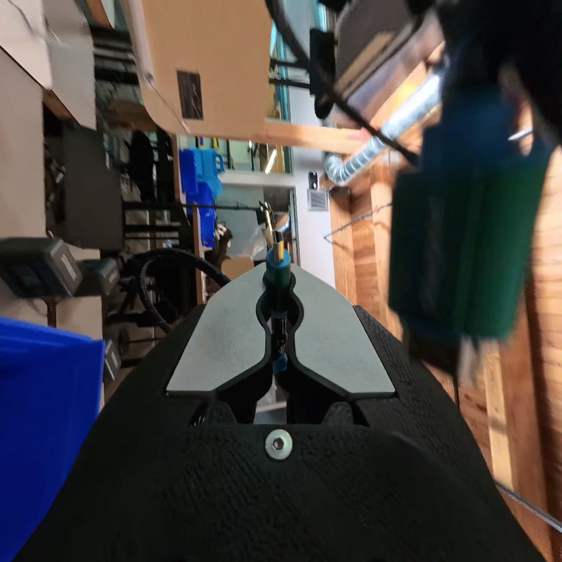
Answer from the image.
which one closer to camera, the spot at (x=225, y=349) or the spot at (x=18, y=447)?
The spot at (x=225, y=349)
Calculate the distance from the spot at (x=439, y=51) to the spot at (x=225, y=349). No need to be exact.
109 inches
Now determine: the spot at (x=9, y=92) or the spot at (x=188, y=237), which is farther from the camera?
The spot at (x=188, y=237)
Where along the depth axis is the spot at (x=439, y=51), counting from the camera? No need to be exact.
71 inches
